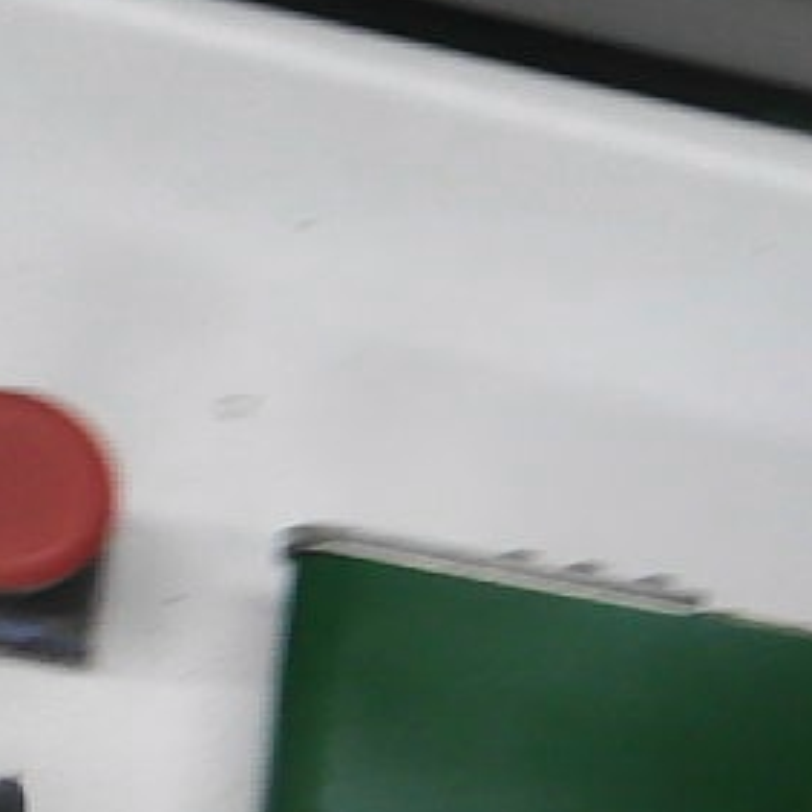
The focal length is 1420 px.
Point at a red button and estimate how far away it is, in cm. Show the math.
Location: (4, 485)
Edge pixels: (4, 390), (4, 591)
Span in pixels = 591 - 390 = 201 px
Physical span: about 3.7 cm
Distance = focal length * physical span / span in pixels = 1420 * 3.7 / 201 = 26.1 cm
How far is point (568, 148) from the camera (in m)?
0.381
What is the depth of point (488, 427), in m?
0.348
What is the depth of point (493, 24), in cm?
38.2
